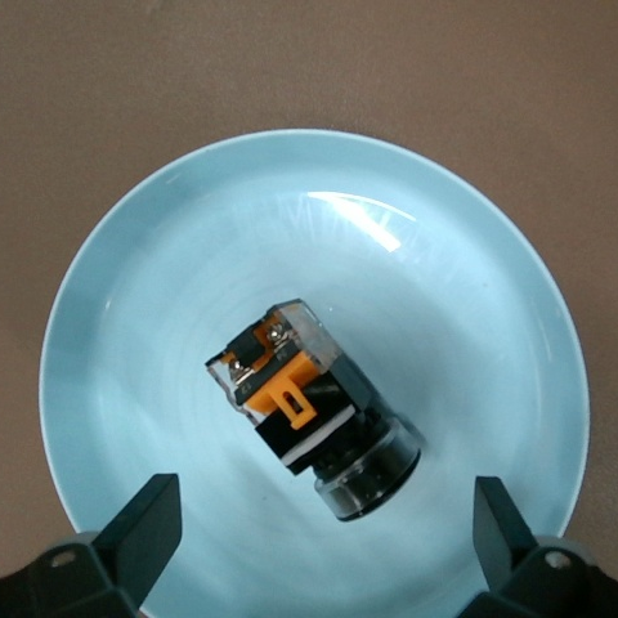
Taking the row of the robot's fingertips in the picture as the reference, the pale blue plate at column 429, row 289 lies above it.
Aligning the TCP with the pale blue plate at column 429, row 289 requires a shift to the right.
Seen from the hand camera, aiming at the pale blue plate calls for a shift up.
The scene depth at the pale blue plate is 17 centimetres.
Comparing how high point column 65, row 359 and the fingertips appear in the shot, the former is higher.
